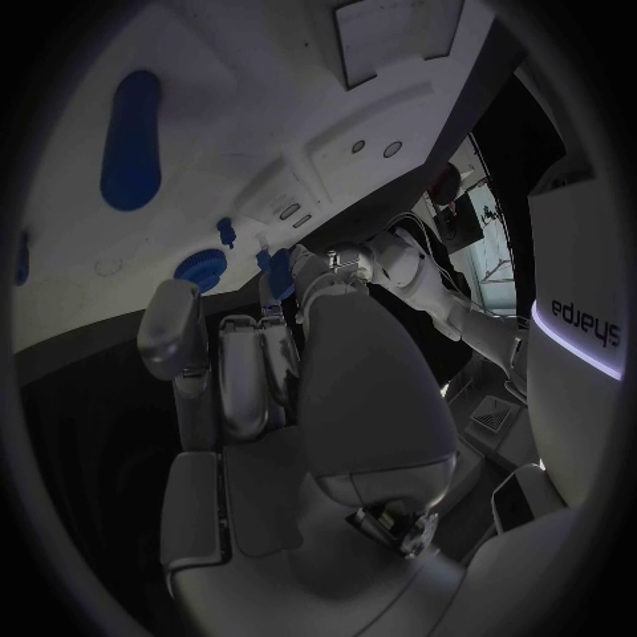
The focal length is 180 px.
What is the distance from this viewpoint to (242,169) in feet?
0.33

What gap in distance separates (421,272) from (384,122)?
0.31 m

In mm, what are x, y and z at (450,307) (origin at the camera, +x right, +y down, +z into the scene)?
(396, -24, 431)

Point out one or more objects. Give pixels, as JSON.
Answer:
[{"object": "task board", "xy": [266, 80]}]

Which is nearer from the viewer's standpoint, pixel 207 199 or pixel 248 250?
pixel 207 199

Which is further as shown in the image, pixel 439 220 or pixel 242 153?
pixel 439 220

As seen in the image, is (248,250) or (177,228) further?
(248,250)

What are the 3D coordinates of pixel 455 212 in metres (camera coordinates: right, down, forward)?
(1.249, -0.735, 1.182)

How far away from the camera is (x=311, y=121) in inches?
3.52

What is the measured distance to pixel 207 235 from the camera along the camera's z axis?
0.14 meters

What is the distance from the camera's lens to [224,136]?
7.0cm

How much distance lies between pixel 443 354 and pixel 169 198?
1609 millimetres

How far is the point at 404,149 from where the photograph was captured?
0.513 ft

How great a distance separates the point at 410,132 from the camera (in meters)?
0.13

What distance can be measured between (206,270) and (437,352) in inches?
58.04

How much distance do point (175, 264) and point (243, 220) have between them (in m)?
0.08

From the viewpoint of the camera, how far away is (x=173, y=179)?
2.78 inches

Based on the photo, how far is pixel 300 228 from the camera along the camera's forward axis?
244mm
